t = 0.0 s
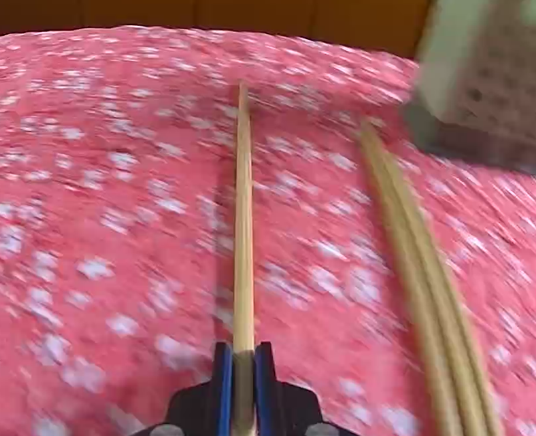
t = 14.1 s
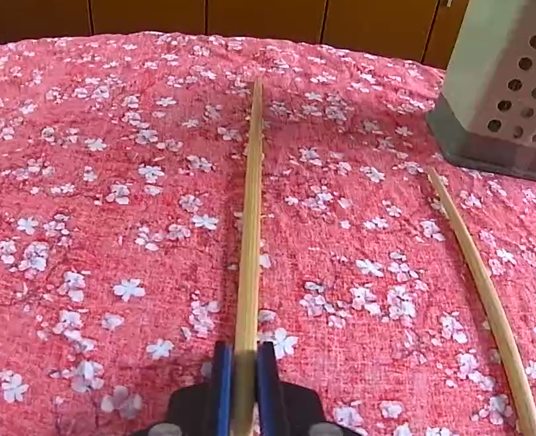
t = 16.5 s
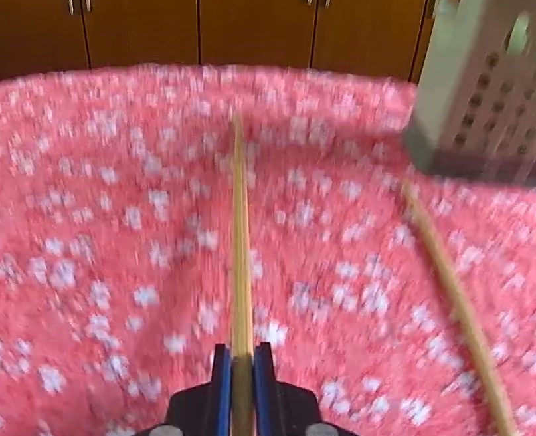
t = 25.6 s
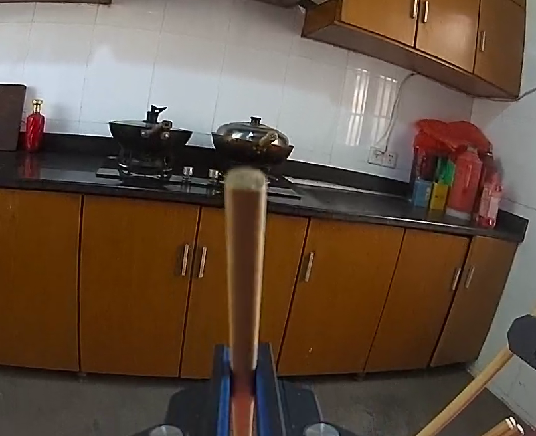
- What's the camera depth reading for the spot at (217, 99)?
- ~179.8 centimeters
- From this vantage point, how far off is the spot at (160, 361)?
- ~141.2 centimeters
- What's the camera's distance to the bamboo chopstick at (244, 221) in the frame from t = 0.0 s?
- ~16.7 centimeters
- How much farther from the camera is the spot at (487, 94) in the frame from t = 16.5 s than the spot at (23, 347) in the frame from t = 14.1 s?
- 9.8 centimeters
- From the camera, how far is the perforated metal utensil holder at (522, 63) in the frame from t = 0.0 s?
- ~18.5 centimeters
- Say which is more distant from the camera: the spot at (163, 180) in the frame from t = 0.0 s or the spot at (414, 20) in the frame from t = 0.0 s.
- the spot at (414, 20) in the frame from t = 0.0 s
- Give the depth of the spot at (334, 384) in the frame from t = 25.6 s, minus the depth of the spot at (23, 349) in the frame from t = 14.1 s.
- 156.3 centimeters
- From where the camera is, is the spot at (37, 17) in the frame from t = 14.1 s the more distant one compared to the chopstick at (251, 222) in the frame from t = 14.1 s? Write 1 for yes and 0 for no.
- 1
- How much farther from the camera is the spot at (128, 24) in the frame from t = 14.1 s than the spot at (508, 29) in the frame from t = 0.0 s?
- 102.5 centimeters
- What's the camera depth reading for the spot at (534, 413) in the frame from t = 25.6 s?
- ~150.7 centimeters
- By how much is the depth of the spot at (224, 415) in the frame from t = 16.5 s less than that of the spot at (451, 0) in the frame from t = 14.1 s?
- 108.0 centimeters
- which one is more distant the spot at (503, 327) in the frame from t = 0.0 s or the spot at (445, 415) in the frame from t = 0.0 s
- the spot at (503, 327) in the frame from t = 0.0 s
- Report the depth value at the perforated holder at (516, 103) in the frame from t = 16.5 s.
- ~22.0 centimeters
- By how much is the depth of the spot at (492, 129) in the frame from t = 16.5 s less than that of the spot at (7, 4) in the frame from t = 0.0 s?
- 81.7 centimeters
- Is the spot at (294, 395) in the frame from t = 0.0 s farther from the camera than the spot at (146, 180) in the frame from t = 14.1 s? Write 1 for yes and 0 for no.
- 0
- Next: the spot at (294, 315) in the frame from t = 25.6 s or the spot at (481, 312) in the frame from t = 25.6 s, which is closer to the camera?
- the spot at (294, 315) in the frame from t = 25.6 s
